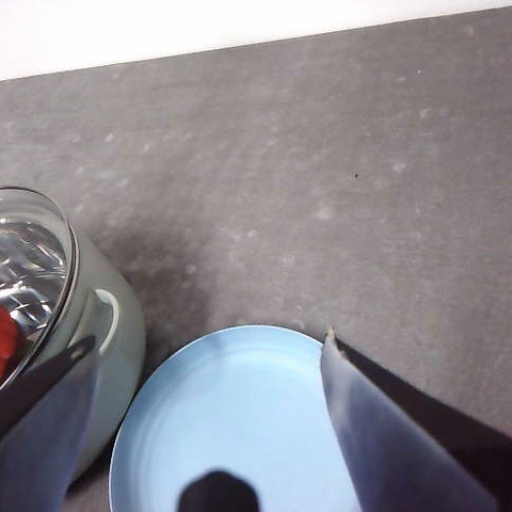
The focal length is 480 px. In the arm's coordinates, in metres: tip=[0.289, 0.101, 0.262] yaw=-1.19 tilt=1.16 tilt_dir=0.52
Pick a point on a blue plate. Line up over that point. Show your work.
Blue plate: at (235, 405)
Spot straight below the gripper: below the picture
Error right in the picture ≈ -0.050 m
Error up in the picture ≈ 0.106 m
Picture right, in the arm's axes = (cos(yaw), sin(yaw)) = (cos(-1.19), sin(-1.19)) = (0.372, -0.928)
Picture up, in the arm's axes = (-sin(yaw), cos(yaw)) = (0.928, 0.372)
Move = error right × picture right + error up × picture up = -0.050 × (0.372, -0.928) + 0.106 × (0.928, 0.372) = (0.080, 0.086) m
Target = tip + move = (0.289, 0.101) + (0.080, 0.086) = (0.369, 0.187) m
Length of the move = √(0.080² + 0.086²) = 0.117 m
Lined up before the move (within 0.02 m)? 0.117 ≥ 0.02, so no
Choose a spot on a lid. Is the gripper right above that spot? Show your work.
Lid: at (4, 239)
Spot straight below the gripper: below the picture
Error right in the picture ≈ -0.238 m
Error up in the picture ≈ 0.244 m
Picture right, in the arm's axes = (cos(yaw), sin(yaw)) = (cos(-1.19), sin(-1.19)) = (0.372, -0.928)
Picture up, in the arm's axes = (-sin(yaw), cos(yaw)) = (0.928, 0.372)
Move = error right × picture right + error up × picture up = -0.238 × (0.372, -0.928) + 0.244 × (0.928, 0.372) = (0.138, 0.312) m
Target = tip + move = (0.289, 0.101) + (0.138, 0.312) = (0.427, 0.413) m
Length of the move = √(0.138² + 0.312²) = 0.341 m
Lined up (within 0.02 m)? 0.341 ≥ 0.02, so no
